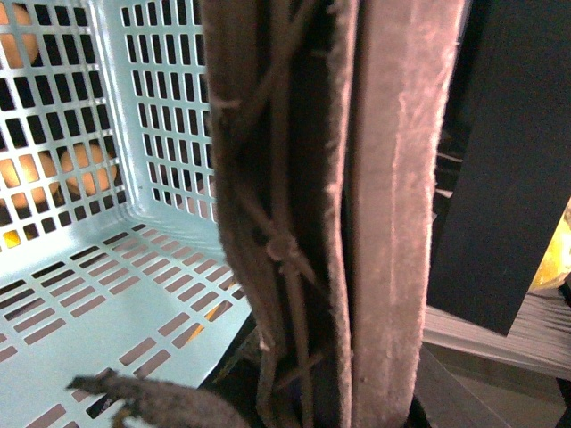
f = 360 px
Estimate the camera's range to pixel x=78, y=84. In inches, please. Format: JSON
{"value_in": 11.4}
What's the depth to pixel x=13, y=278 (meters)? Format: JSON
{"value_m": 0.288}
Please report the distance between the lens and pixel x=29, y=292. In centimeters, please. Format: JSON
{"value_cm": 27.7}
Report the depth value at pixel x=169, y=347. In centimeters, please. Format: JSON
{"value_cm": 23.7}
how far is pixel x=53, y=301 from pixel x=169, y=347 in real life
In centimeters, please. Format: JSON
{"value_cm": 10.7}
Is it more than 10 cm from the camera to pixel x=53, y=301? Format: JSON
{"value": true}
